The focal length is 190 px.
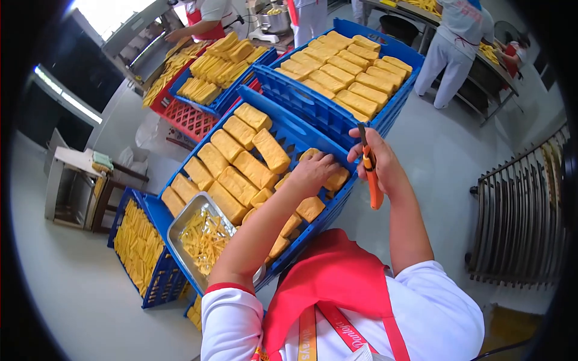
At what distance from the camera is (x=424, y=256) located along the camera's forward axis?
294 mm

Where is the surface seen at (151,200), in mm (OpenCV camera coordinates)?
(-515, 55, 524)

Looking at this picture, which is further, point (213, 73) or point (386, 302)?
point (213, 73)

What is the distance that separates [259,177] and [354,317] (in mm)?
417

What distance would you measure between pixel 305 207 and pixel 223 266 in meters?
0.254

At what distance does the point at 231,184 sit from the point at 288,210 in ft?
0.790

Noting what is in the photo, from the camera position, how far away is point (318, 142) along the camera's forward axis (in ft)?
1.722

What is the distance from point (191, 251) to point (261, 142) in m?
0.393

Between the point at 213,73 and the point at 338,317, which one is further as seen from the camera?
the point at 213,73

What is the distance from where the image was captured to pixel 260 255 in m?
0.319

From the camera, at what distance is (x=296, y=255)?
652 mm

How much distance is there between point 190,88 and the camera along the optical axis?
2.876 ft

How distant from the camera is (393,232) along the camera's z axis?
1.063ft

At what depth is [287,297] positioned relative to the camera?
0.894 feet

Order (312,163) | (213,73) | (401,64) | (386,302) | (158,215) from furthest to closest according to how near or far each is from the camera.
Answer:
(213,73) → (401,64) → (158,215) → (312,163) → (386,302)

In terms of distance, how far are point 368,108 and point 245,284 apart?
568 mm

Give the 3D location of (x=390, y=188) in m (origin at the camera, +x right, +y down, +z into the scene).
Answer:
(0.159, 0.005, 0.274)

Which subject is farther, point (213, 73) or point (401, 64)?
point (213, 73)

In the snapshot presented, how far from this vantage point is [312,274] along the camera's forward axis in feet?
1.157

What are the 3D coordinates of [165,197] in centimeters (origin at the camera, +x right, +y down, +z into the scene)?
(-45.5, 4.1, 54.2)

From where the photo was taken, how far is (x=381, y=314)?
7.11 inches

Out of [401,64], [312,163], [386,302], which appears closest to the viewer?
[386,302]

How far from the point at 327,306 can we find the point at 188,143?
1.495m
